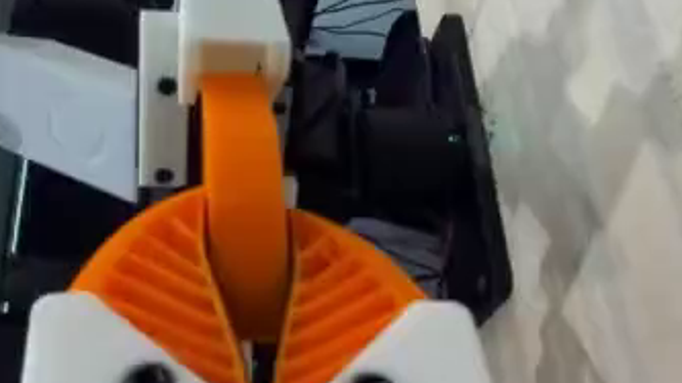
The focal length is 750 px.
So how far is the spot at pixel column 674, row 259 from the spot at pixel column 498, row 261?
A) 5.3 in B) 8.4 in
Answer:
A) 5.3 in
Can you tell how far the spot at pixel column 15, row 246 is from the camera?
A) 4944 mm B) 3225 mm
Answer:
B) 3225 mm
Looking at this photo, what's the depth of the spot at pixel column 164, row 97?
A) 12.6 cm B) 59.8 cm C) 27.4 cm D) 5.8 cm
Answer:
C) 27.4 cm
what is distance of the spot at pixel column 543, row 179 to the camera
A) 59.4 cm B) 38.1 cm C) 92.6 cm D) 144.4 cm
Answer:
B) 38.1 cm
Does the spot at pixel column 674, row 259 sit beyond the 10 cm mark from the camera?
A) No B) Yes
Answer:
B) Yes
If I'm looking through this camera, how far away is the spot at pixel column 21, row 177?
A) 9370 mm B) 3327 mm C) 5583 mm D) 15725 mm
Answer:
B) 3327 mm
